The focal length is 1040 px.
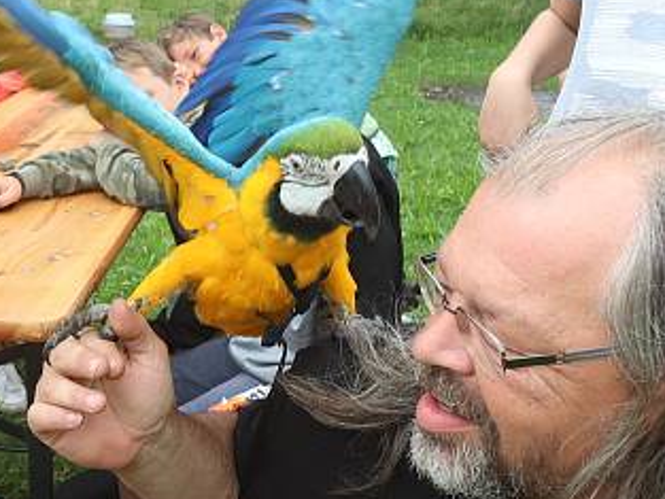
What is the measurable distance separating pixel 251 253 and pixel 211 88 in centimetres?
71

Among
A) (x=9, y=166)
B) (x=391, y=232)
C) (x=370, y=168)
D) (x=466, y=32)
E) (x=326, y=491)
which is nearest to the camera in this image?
(x=326, y=491)

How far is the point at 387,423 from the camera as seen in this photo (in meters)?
1.33

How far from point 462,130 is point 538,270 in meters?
6.11

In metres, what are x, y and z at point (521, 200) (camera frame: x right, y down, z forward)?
(0.19, -0.05, 1.11)

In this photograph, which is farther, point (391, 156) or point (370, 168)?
point (391, 156)

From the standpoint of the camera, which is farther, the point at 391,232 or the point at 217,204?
the point at 391,232

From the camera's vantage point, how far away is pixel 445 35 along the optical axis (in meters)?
11.1

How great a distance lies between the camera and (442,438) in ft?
3.85

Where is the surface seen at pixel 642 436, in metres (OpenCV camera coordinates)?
(0.31, 0.19, 1.12)

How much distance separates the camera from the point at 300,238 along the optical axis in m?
1.65

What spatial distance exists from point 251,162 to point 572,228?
77 cm

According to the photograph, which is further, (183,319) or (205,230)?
(183,319)

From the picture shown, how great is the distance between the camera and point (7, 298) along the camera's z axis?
6.48 feet

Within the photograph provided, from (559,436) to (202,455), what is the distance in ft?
1.58

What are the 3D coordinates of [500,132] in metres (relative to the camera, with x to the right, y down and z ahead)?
(0.33, -0.24, 2.13)

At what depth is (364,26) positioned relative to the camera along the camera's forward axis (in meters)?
2.21

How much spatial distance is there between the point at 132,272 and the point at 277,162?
3.21 m

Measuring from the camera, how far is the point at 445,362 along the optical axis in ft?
3.76

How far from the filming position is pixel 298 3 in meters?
2.24

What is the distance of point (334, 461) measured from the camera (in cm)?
135

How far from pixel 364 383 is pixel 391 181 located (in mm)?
878

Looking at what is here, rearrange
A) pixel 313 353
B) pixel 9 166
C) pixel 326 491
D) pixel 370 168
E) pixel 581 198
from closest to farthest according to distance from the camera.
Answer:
pixel 581 198
pixel 326 491
pixel 313 353
pixel 370 168
pixel 9 166
